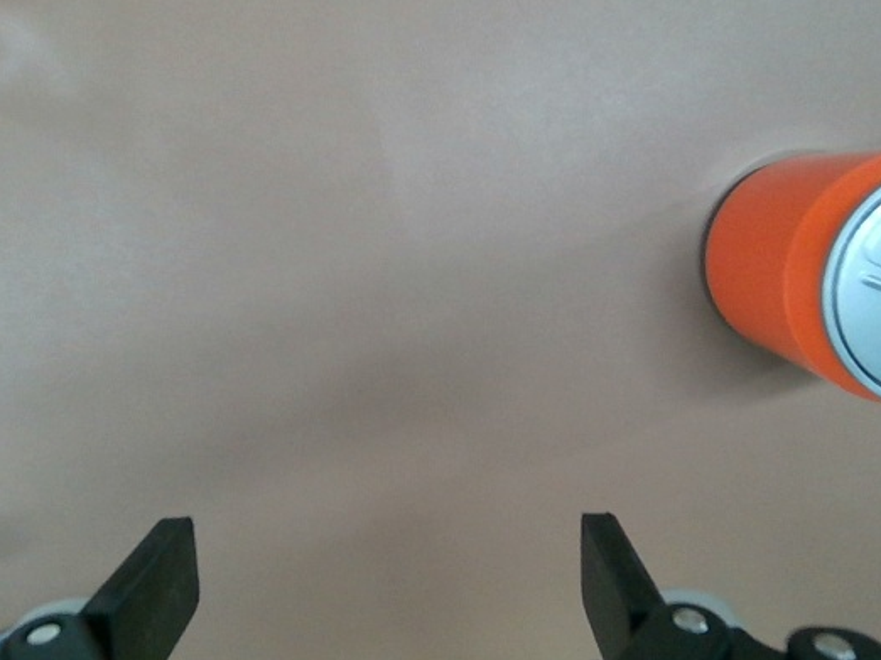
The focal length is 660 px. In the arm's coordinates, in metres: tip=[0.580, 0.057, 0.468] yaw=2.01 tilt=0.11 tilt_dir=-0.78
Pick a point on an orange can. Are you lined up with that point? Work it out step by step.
Orange can: at (836, 262)
Going straight down, the gripper lands at: (465, 272)
Offset right in the picture ~ 0.245 m
Offset up in the picture ~ 0.032 m
Picture right, in the arm's axes = (cos(yaw), sin(yaw)) = (cos(2.01), sin(2.01)) = (-0.425, 0.905)
Picture up, in the arm's axes = (-sin(yaw), cos(yaw)) = (-0.905, -0.425)
Move = offset right * picture right + offset up * picture up = 0.245 * (-0.425, 0.905) + 0.032 * (-0.905, -0.425) = (-0.133, 0.208) m
Goal = tip + move = (0.580, 0.057) + (-0.133, 0.208) = (0.447, 0.265) m
Distance to move = sqrt((-0.133)**2 + 0.208**2) = 0.247 m
Lined up (within 0.02 m)? 0.247 >= 0.02, so no
